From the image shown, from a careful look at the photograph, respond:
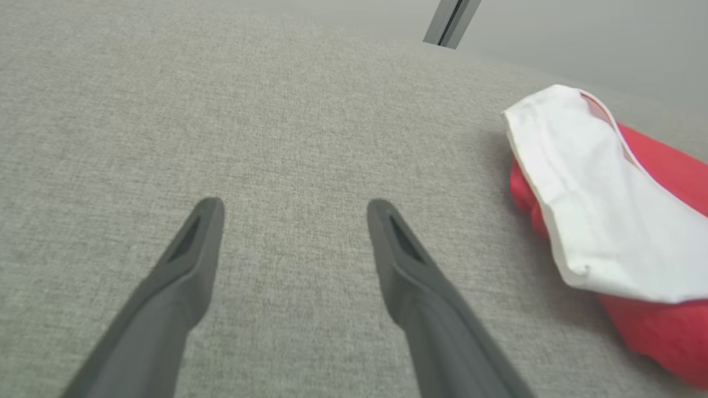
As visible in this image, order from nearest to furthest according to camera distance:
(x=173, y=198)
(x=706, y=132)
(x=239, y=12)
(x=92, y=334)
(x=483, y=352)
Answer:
(x=483, y=352)
(x=92, y=334)
(x=173, y=198)
(x=239, y=12)
(x=706, y=132)

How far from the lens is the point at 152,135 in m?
0.169

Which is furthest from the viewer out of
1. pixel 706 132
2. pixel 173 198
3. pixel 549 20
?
pixel 549 20

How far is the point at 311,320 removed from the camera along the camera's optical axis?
0.136 metres

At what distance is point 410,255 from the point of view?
0.091 meters

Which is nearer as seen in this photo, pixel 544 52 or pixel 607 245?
pixel 607 245

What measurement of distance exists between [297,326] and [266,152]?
86 millimetres

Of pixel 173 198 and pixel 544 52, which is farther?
pixel 544 52

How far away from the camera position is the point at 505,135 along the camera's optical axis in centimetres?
26.1

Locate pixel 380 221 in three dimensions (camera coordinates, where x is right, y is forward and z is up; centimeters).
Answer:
(0.6, 9.7, -0.6)

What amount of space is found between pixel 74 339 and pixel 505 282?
6.41 inches

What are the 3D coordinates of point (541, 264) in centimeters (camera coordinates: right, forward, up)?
(8.5, 18.8, -3.0)

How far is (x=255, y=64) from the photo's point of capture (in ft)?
0.791

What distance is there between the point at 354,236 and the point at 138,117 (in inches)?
4.67

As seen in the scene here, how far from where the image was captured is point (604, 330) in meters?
0.175

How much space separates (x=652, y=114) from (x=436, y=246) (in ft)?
1.171

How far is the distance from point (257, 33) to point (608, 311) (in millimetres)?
269

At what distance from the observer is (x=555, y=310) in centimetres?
17.3

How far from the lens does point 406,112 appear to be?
9.74 inches

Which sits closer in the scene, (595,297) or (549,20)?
(595,297)

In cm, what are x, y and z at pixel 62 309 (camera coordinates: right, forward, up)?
(-9.2, 11.1, -3.5)

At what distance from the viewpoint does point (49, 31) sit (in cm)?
20.7

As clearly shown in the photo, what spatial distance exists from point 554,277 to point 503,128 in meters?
0.117
